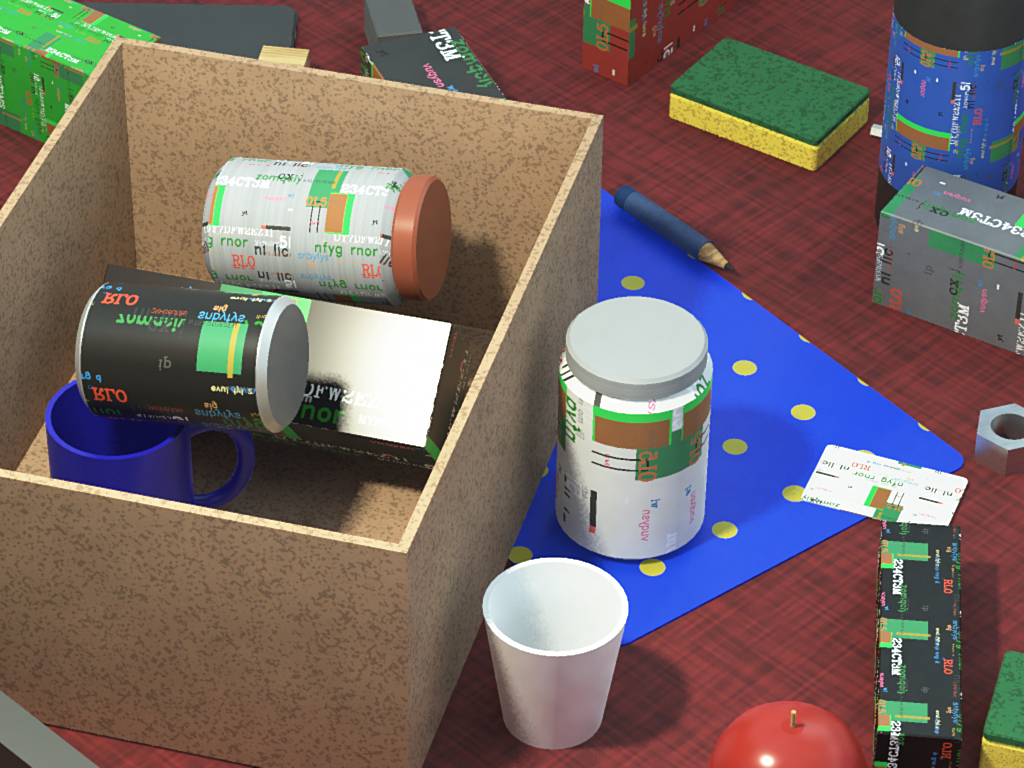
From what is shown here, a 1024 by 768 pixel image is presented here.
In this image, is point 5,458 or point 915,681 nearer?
point 915,681

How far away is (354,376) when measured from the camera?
2000mm

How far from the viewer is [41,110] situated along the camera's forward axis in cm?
230.6

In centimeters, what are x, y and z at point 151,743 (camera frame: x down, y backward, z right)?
(19.1, -188.1, -19.2)

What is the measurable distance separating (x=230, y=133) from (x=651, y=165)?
32.0 cm

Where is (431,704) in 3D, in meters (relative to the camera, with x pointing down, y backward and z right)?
(0.169, -1.867, -0.043)

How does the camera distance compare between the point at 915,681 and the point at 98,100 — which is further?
the point at 98,100

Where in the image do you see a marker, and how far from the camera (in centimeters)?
(669, 226), 223.2 centimeters

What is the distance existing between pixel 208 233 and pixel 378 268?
0.10 m

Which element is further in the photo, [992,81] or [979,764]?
[992,81]

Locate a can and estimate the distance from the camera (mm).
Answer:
[192, 357], 1879 mm

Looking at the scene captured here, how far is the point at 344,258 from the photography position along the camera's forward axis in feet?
6.55

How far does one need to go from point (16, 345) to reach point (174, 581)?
271 millimetres

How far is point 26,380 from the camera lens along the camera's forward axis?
204.4cm

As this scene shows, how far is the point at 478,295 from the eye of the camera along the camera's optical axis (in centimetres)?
214.9

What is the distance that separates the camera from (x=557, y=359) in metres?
2.04

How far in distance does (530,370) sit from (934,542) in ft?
0.80

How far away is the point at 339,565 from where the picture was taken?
1.76 meters

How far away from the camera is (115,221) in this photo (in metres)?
2.15
